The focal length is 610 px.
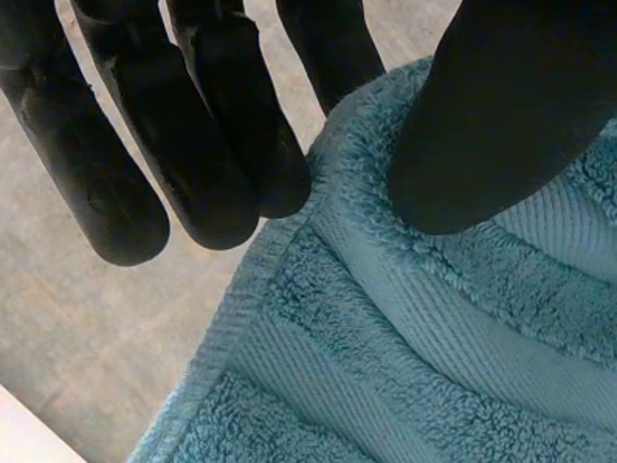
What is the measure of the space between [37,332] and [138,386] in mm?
122

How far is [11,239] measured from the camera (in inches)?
24.62

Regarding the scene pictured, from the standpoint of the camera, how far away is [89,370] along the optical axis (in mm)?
650

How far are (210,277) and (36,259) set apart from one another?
0.601ft

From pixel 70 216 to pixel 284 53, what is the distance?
28.5 centimetres

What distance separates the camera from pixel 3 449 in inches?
21.26

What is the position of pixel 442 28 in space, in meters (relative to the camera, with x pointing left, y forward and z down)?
(-0.148, 0.684, -0.224)

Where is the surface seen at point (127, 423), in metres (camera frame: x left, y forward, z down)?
(0.201, 0.661, 0.214)

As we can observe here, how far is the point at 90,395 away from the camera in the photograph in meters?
0.652

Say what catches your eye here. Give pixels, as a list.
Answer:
- towel [444,406]

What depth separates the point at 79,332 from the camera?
64.5 centimetres

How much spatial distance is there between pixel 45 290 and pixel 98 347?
0.272 feet

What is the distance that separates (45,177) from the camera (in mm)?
626

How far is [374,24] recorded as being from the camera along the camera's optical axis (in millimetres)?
670

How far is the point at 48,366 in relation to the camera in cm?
64.2
